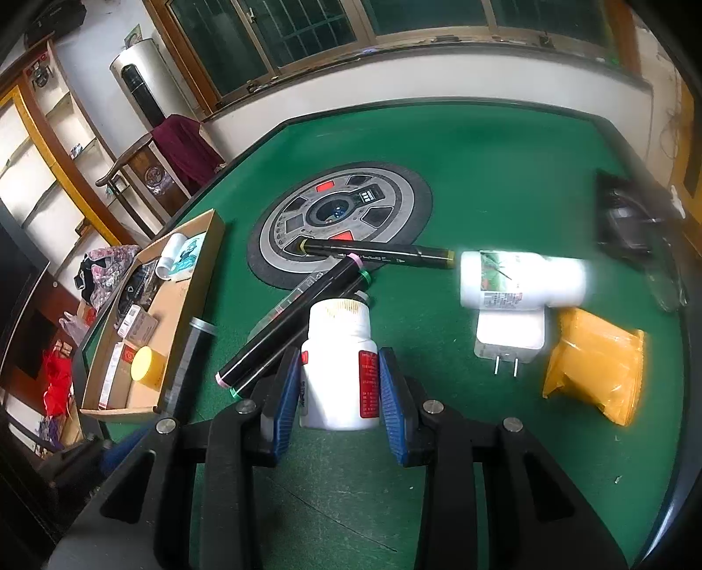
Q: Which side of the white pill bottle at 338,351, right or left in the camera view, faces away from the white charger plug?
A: left
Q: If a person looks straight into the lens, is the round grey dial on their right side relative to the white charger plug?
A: yes
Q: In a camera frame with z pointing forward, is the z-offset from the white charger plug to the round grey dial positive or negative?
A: positive
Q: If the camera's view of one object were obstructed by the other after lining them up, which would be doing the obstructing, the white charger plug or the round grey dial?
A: the white charger plug
